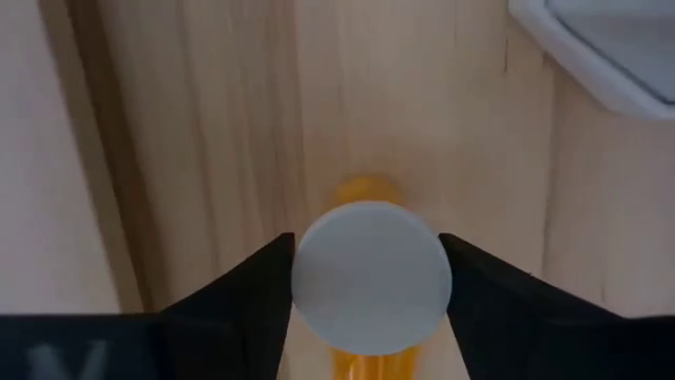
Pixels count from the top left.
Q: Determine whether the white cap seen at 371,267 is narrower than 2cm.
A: Nope
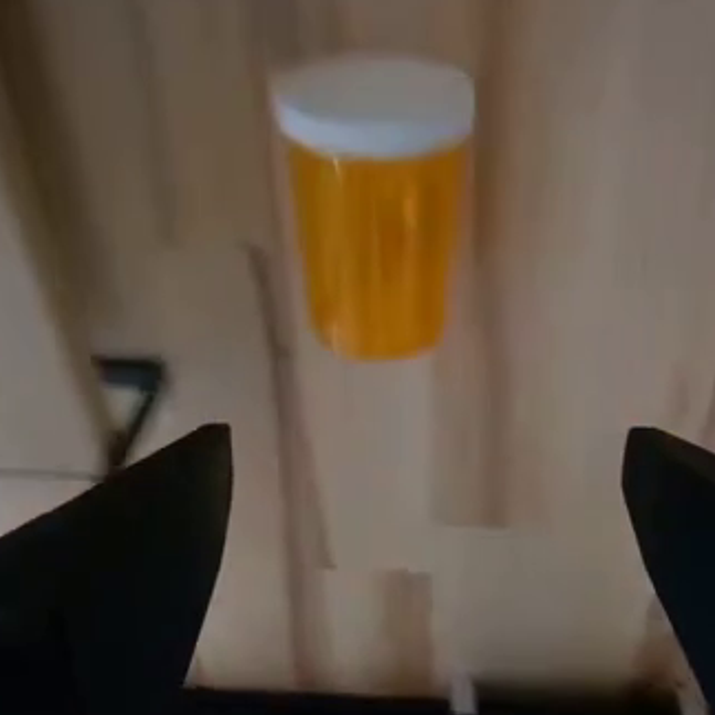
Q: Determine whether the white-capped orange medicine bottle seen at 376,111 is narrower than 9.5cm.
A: Yep
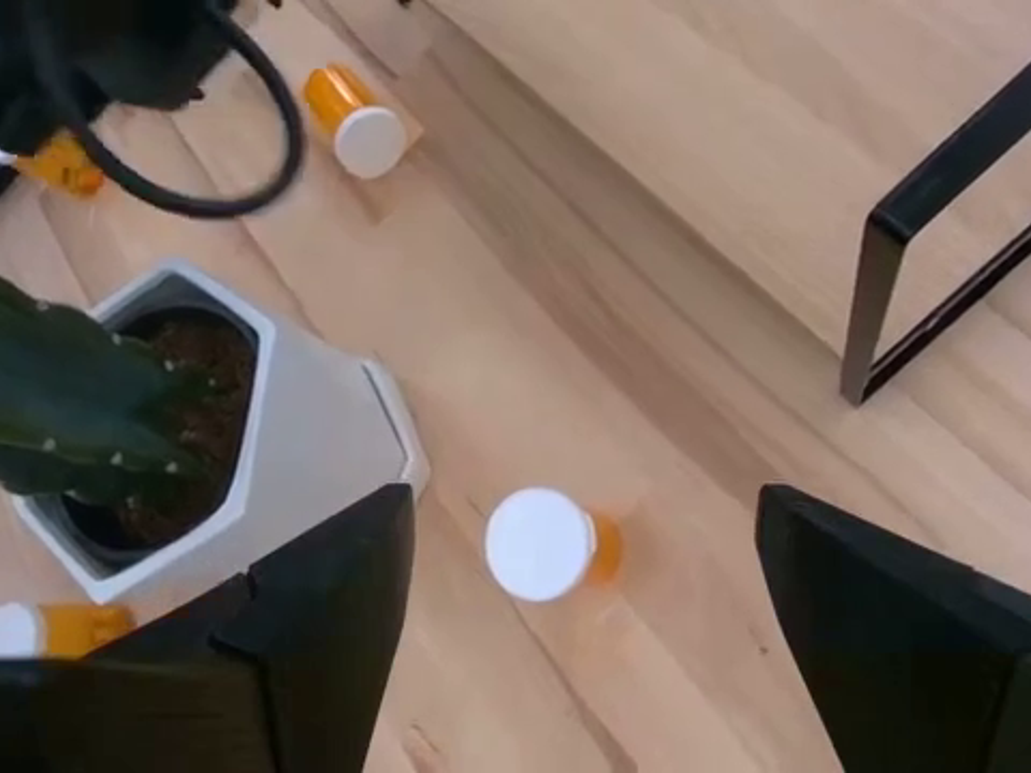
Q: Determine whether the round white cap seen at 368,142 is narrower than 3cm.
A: Nope
